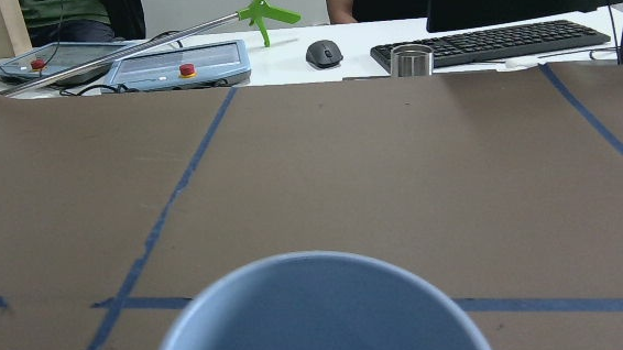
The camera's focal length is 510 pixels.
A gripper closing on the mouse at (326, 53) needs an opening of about 75 mm.
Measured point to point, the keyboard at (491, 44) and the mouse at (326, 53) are 323 mm apart.
